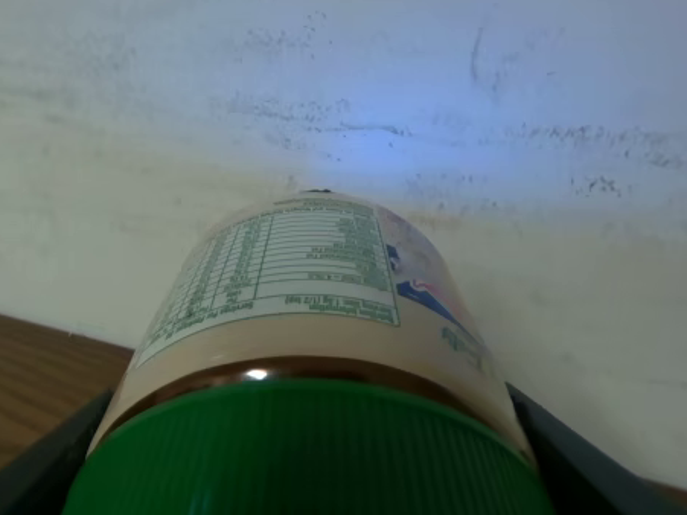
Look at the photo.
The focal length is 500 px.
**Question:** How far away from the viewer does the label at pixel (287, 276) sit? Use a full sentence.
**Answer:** The label at pixel (287, 276) appears at a camera distance of 7.7 cm.

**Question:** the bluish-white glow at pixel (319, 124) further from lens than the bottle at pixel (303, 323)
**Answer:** yes

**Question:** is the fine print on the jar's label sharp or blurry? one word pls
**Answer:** Blurry

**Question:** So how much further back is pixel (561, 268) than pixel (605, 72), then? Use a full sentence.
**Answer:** Subtracting the depth of pixel (605, 72) from that of pixel (561, 268) gives 3.6 cm.

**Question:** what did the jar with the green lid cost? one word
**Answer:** Unknown

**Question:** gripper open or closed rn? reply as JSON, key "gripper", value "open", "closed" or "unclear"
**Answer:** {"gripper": "open"}

